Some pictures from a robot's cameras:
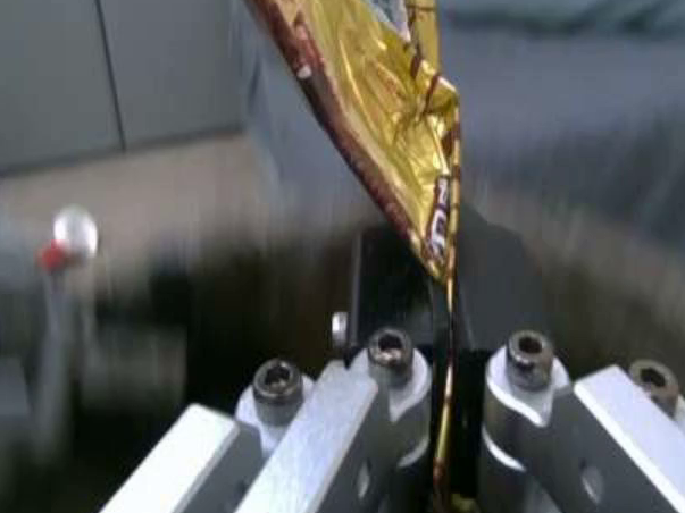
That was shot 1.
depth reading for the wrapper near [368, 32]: 125 mm
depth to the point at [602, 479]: 77 mm
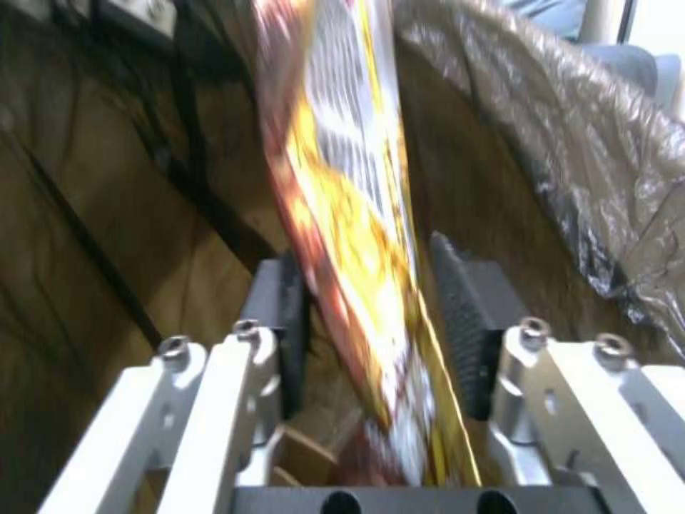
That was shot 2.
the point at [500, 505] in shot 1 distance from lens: 98 mm
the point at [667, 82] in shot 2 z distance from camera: 687 mm
